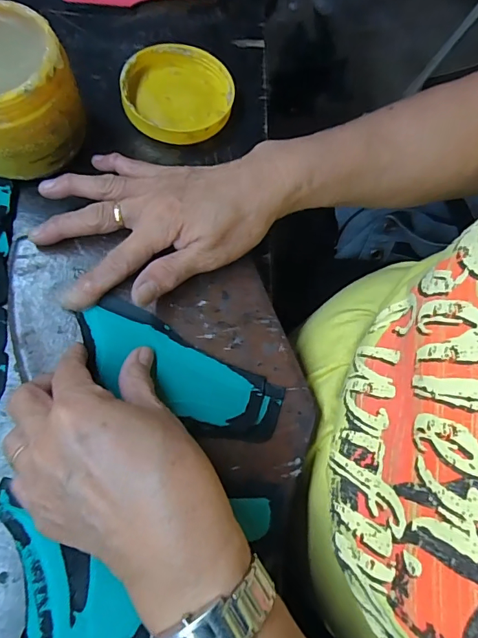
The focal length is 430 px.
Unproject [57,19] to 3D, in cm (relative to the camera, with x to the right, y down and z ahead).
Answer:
(-17.1, -28.3, 38.0)

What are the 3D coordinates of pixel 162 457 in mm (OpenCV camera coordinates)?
(-34, 61, 192)

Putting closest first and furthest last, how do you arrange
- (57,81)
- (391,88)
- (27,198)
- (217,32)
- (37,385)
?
(37,385), (57,81), (27,198), (217,32), (391,88)

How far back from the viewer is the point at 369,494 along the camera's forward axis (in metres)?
0.23

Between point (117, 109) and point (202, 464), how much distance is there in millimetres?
309

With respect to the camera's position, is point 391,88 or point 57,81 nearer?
point 57,81

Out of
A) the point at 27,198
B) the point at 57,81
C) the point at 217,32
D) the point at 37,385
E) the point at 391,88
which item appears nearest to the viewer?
the point at 37,385

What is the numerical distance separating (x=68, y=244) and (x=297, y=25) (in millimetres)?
1375

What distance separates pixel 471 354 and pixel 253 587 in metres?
0.14

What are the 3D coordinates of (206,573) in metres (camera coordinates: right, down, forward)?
(-0.014, 0.103, 0.181)

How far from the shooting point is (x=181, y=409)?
10.65 inches

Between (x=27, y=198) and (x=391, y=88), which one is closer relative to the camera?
(x=27, y=198)

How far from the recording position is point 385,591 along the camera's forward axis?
0.20 meters

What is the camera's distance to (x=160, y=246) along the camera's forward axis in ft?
0.92

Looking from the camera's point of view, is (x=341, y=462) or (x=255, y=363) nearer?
(x=341, y=462)

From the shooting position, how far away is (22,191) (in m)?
0.33

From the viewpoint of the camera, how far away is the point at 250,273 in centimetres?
30.8

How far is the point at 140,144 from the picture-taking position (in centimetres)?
35.5

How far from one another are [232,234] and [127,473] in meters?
0.16

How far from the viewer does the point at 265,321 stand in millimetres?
301

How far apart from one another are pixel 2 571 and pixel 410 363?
26.4cm

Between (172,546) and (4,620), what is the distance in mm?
153

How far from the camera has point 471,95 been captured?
0.30 metres
